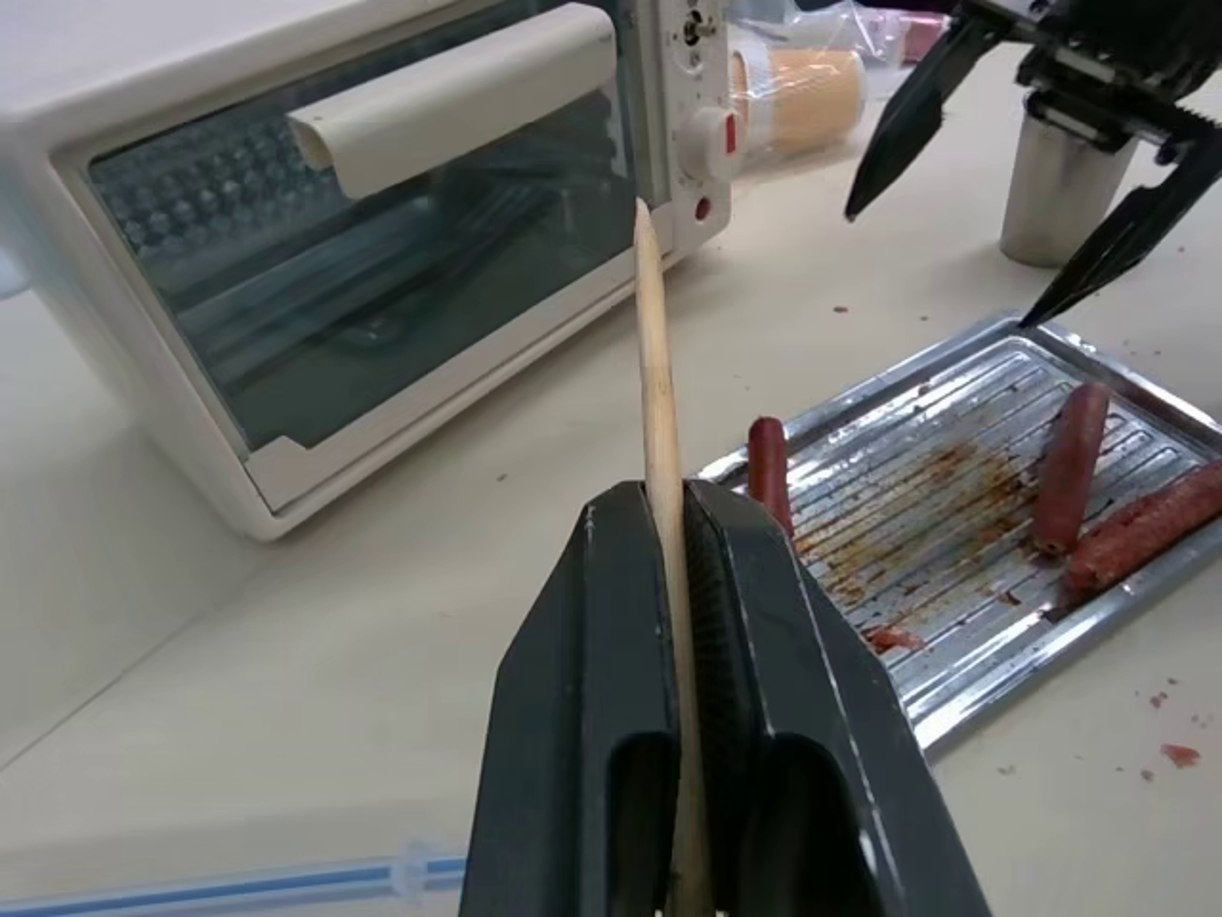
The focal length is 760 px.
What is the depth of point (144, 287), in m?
0.235
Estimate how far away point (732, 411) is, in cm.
35.4
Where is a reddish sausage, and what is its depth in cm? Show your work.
Position in the image: (1169, 514)
Edge pixels: (1130, 505), (1160, 551)
Apparent size = sqrt((1160 - 1130)^2 + (551 - 505)^2) = 55 px
True size: about 1.9 cm
Depth = focal length * true size / apparent size = 760 * 1.9 / 55 = 26.3 cm
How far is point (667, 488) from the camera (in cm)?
9.1
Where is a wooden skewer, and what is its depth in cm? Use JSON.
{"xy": [663, 478], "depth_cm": 9.3}
